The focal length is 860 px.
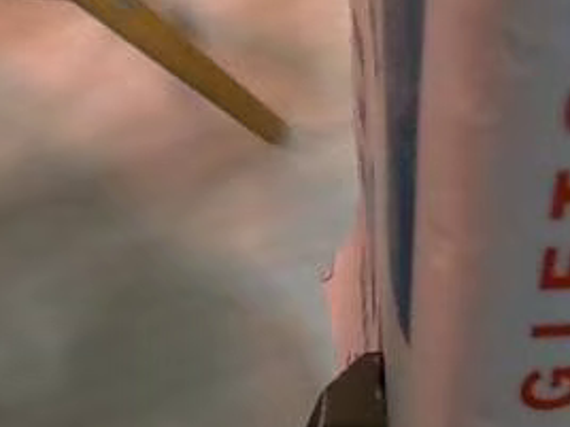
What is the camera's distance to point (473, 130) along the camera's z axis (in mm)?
45

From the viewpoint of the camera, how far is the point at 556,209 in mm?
46

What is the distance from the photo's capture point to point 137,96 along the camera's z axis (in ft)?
2.228

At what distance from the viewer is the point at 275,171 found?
2.129ft

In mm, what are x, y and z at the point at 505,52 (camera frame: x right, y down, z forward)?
(11, -8, 42)

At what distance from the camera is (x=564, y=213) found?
1.82 inches

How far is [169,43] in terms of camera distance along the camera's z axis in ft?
1.789

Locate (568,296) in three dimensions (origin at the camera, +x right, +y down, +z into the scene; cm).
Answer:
(1.7, 0.5, 4.9)

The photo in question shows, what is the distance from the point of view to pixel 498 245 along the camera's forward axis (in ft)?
0.155

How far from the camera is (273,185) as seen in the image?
647mm

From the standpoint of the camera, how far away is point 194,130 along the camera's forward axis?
66.6 cm
